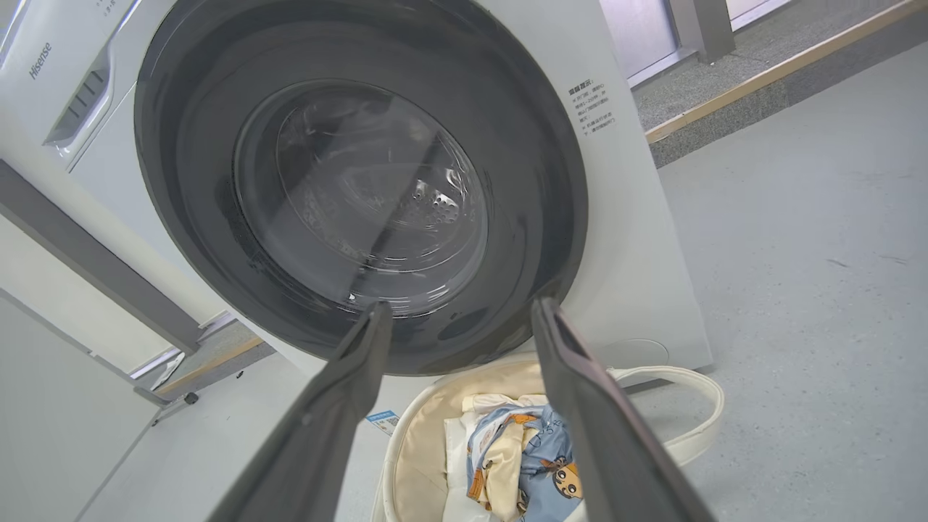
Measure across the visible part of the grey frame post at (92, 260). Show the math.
Physical span ≈ 15.4 cm
Edges: (81, 275), (104, 247)
Span in pixels = √((104 − 81)² + (275 − 247)²) = 36 px
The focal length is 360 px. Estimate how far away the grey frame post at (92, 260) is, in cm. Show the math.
Distance from the camera = focal length × physical span / span in pixels = 360 × 15.4 / 36 = 154.0 cm
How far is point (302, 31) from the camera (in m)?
0.284
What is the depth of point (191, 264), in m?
0.441
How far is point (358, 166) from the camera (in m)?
0.416
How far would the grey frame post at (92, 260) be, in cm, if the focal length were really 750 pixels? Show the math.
Distance from the camera = focal length × physical span / span in pixels = 750 × 15.4 / 36 = 320.8 cm
